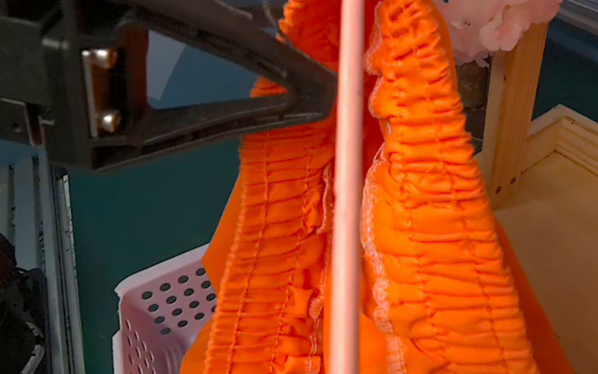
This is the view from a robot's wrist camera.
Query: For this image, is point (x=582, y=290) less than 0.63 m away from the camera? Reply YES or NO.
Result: YES
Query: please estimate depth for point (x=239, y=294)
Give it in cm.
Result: 18.9 cm
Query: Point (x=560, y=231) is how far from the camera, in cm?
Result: 46.4 cm
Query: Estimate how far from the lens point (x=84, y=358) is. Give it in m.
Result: 0.457 m
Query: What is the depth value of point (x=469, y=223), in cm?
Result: 13.4 cm
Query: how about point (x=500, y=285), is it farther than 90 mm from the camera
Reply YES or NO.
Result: YES
